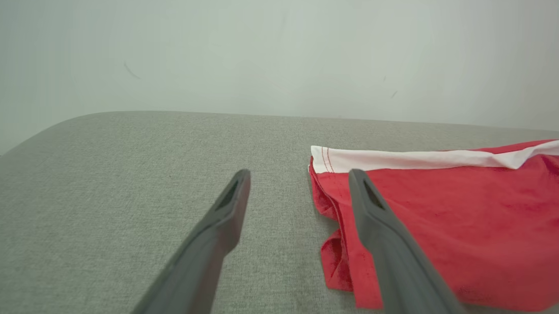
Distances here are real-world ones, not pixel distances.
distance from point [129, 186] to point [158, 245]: 80mm
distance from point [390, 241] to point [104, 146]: 324mm
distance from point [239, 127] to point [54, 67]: 437mm
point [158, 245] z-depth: 182mm
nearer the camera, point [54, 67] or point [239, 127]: point [239, 127]
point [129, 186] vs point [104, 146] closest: point [129, 186]
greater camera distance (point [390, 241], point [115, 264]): point [115, 264]
